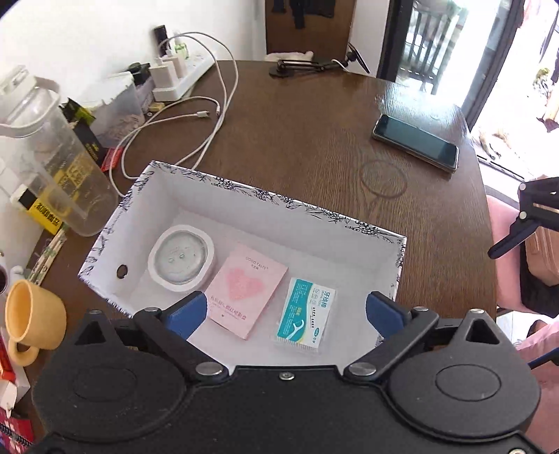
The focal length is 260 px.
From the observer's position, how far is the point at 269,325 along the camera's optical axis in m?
0.264

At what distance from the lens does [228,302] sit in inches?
10.29

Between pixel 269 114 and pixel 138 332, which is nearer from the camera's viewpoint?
pixel 138 332

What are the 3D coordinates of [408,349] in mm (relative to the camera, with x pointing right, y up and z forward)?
(35, -34, 65)

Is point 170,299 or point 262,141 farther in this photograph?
point 262,141

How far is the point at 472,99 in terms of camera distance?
1027 mm

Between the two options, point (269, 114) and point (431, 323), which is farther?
point (269, 114)

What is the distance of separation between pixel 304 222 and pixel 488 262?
0.915 feet

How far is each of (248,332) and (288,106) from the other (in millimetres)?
397

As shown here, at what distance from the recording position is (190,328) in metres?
0.112

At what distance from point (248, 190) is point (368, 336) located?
185mm

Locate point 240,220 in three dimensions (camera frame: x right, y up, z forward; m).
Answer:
(-0.054, 0.011, 0.297)

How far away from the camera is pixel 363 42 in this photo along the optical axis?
0.982 m

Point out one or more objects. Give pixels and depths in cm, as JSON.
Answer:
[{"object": "open floral box", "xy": [224, 183], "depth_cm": 24.8}, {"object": "dental floss pack", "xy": [305, 313], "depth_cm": 25.2}, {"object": "round white case", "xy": [181, 257], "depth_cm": 27.4}, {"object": "pink carton", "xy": [246, 290], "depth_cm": 26.8}]

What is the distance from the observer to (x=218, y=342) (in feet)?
0.824

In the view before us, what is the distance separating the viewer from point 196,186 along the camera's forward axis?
0.268 meters

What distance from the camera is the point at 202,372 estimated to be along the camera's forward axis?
54mm

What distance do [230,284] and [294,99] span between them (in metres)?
0.379
